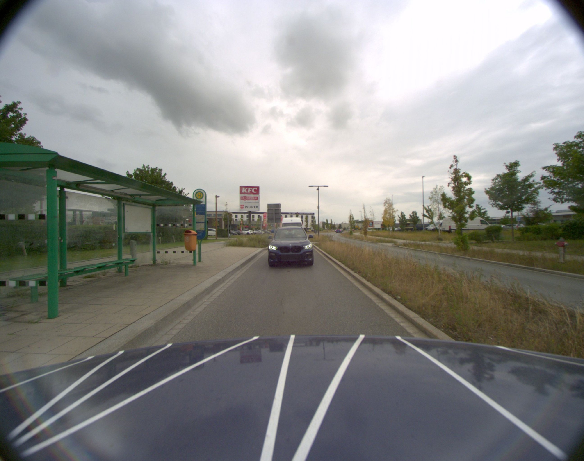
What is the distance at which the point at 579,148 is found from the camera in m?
11.9

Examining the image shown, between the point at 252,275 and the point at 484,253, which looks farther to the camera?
the point at 484,253

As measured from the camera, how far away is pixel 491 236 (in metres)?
18.2

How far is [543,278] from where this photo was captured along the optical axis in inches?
277

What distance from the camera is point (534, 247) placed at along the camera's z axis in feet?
45.3

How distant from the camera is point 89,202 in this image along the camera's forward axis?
518 centimetres

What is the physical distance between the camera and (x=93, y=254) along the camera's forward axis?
34.5 feet

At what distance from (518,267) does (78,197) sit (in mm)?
15115

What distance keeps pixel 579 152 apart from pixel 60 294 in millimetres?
24337

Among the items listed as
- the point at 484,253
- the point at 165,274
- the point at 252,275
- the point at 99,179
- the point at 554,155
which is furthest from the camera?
the point at 554,155

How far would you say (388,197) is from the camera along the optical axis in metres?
38.4

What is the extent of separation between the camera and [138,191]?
453cm

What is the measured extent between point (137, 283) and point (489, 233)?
2508 cm

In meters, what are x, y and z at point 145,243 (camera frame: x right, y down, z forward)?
(-11.73, 0.88, 16.26)

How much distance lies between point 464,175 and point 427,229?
31.7m

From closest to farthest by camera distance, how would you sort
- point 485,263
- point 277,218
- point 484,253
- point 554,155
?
1. point 485,263
2. point 484,253
3. point 554,155
4. point 277,218

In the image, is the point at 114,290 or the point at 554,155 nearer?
the point at 114,290

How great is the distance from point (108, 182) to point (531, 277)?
40.9 ft

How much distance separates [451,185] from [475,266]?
233 inches

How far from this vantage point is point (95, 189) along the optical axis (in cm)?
444

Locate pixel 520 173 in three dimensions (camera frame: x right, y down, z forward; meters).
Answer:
(17.93, -4.66, 16.17)

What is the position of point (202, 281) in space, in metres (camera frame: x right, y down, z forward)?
(-2.61, 1.41, 5.93)
